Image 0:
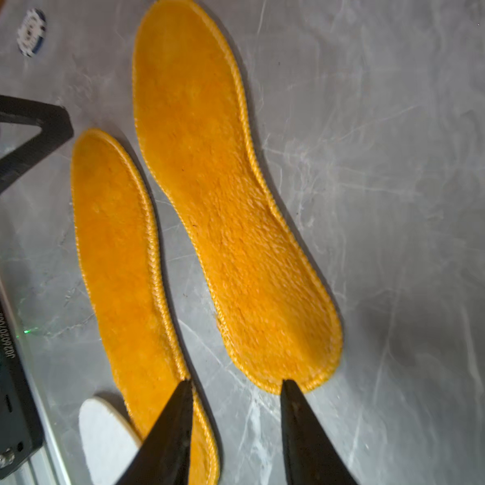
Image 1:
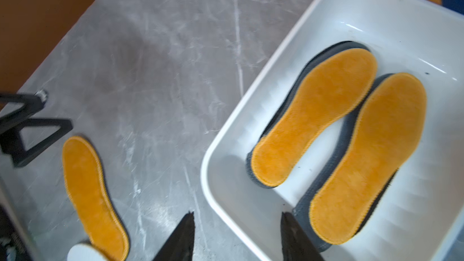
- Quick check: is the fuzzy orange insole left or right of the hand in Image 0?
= left
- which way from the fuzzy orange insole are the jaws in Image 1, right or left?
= left
